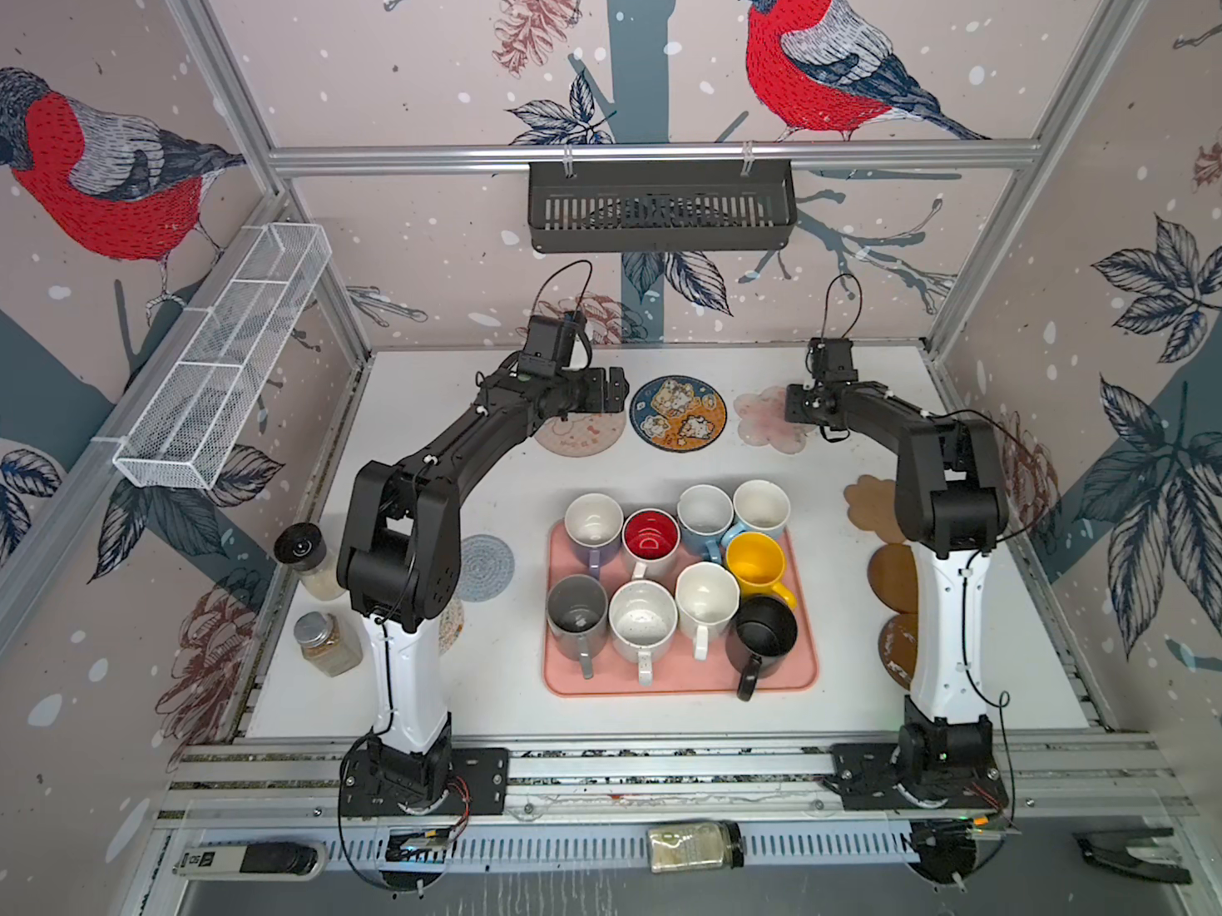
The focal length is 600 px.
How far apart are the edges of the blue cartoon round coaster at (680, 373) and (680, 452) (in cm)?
17.1
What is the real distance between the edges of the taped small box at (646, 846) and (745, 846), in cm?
11.0
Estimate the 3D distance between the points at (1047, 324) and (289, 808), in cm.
124.5
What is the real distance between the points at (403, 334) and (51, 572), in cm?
76.0
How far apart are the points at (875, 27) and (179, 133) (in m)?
0.94
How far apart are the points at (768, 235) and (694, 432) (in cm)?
36.1
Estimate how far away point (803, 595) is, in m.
0.90
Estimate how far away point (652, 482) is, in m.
1.04
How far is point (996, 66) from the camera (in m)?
0.88
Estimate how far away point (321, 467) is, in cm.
111.3
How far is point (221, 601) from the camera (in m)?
0.85
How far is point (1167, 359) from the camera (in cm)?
72.6
